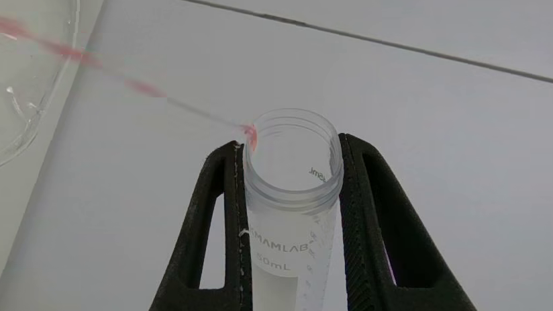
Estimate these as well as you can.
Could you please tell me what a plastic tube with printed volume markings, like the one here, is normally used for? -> Holding and measuring lab samples
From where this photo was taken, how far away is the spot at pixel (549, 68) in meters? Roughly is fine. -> 0.45
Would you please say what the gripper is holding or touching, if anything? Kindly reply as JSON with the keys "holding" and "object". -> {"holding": true, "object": "open translucent plastic tube"}
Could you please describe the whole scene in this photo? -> Two black gripper fingers hold an open, translucent plastic tube with printed markings over a pale grey surface. A blurry red and pinkish streak runs from the upper left to the tube's rim, and part of a clear, transparent object shows at the left edge. A thin dark line crosses the surface near the top.
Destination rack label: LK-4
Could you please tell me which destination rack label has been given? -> The destination rack label is LK-4.
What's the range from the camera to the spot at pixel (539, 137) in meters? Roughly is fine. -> 0.43
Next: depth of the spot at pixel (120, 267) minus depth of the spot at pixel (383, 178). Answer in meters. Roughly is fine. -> 0.21
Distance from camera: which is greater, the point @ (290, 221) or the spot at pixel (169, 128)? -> spot at pixel (169, 128)
